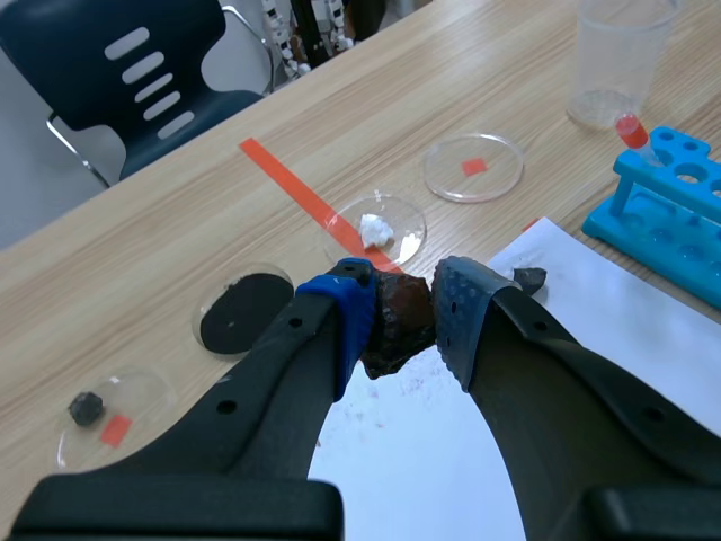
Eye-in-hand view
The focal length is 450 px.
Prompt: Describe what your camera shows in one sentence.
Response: My gripper is holding a dark brown rock over a wooden table with white paper, several clear round dishes, a blue tube rack and a clear plastic cup, with a dark chair behind the table.

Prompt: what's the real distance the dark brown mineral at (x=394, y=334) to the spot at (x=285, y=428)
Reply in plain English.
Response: approx 6.0cm

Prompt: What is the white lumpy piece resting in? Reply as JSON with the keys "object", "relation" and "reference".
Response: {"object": "white lumpy piece", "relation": "in", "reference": "clear round dish"}

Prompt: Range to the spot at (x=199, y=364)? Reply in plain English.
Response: 35.0cm.

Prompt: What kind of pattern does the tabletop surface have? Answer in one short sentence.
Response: It has a light wood-grain pattern of streaks.

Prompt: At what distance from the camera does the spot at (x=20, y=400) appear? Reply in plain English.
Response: 36.3cm, roughly.

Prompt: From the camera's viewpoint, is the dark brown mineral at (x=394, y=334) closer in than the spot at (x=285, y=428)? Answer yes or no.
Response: No

